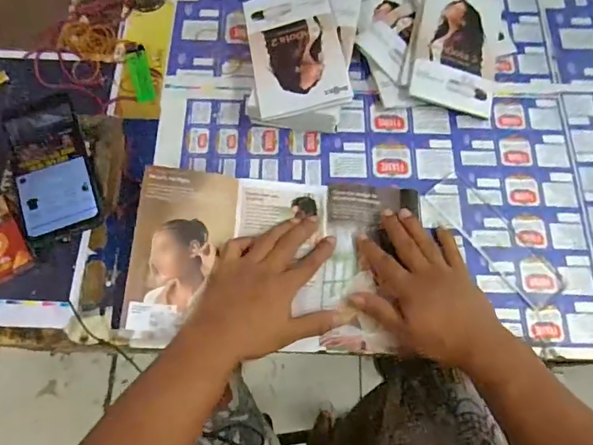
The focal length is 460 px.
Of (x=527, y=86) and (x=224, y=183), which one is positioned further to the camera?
(x=527, y=86)

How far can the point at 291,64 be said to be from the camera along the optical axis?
0.520 m

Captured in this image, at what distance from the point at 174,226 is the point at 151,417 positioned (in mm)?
204

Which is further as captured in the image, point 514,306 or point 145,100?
point 145,100

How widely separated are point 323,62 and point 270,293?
0.259m

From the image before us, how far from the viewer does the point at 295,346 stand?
0.458 m

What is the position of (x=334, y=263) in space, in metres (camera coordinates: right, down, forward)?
(0.040, 0.043, 0.489)

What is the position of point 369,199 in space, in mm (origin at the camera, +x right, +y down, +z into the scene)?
(80, -26, 513)

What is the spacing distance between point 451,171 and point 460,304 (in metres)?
0.164

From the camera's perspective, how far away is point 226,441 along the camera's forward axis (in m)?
0.453

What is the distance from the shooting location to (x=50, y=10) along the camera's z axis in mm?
606

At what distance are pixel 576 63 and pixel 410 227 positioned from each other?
0.324 metres

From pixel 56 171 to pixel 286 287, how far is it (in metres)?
0.258

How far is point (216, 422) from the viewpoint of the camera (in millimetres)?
465

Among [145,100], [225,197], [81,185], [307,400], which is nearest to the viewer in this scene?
[81,185]

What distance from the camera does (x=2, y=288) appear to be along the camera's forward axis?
0.462 meters

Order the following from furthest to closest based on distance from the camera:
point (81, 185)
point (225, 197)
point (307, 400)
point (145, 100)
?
point (307, 400), point (145, 100), point (225, 197), point (81, 185)

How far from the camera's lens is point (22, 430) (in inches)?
42.85

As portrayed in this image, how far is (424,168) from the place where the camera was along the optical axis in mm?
536

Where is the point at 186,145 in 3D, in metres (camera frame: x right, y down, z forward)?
(-0.129, -0.090, 0.537)

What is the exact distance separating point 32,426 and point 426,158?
110.7 cm

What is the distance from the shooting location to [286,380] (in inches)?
45.04

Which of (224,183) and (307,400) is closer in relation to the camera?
(224,183)
